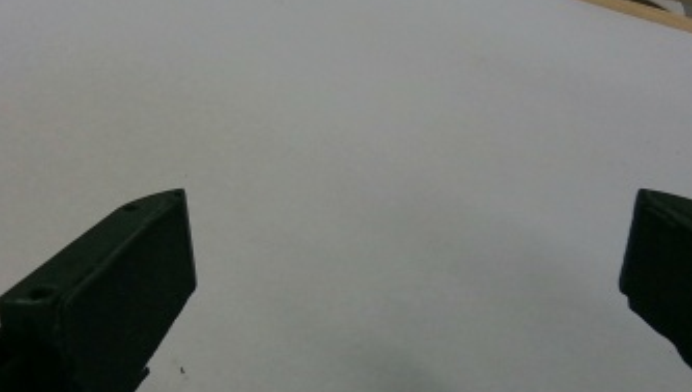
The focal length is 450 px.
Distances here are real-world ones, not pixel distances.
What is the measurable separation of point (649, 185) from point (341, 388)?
0.171m

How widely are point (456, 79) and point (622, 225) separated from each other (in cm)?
12.2

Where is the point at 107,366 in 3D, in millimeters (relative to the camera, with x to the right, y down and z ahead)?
(-34, 24, 67)

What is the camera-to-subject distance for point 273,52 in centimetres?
27.2

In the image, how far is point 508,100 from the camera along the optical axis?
0.818ft

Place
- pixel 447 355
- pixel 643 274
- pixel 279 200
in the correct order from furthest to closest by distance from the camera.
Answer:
1. pixel 279 200
2. pixel 447 355
3. pixel 643 274

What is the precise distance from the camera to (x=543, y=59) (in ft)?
0.929

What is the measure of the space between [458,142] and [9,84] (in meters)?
0.234

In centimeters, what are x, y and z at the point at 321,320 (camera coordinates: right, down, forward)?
(-0.8, 4.1, 15.3)

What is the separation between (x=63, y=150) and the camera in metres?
0.205

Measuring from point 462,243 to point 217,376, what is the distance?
3.92 inches

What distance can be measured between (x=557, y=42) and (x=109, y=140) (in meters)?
0.283

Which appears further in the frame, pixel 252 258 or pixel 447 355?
pixel 252 258

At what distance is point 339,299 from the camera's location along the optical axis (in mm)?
159

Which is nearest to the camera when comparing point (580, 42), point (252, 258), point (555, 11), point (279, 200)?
point (252, 258)

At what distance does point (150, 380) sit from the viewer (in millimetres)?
138

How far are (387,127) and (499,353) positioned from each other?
0.121 m

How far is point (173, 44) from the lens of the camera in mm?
274

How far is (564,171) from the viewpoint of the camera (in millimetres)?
210

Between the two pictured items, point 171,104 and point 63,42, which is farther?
point 63,42

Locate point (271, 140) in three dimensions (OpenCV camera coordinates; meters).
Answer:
(-0.035, -0.027, 0.217)

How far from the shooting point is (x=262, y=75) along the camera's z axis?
0.836 ft

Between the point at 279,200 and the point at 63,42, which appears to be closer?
the point at 279,200
